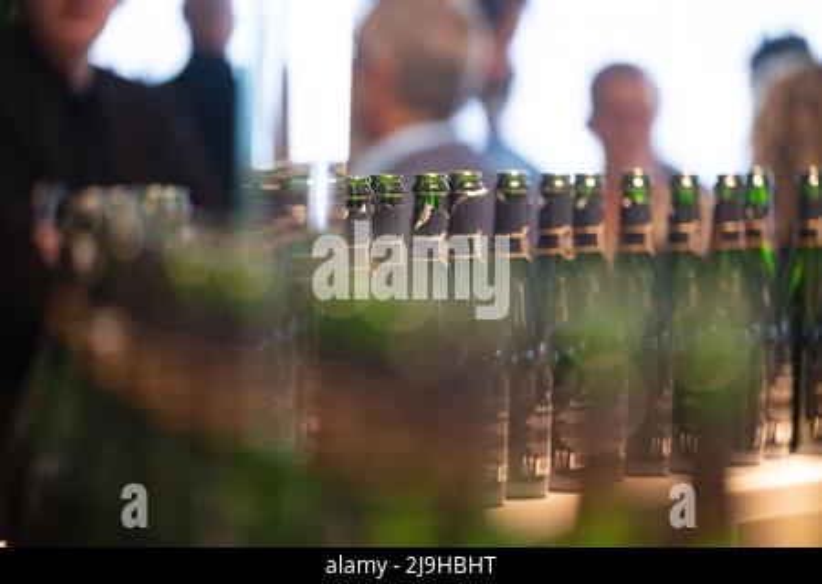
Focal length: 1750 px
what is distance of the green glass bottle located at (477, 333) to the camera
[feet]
5.2

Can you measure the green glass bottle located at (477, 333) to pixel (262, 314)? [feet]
0.6

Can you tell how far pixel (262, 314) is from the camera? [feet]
5.2

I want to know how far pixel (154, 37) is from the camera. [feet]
5.2

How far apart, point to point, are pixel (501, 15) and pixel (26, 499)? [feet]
2.0

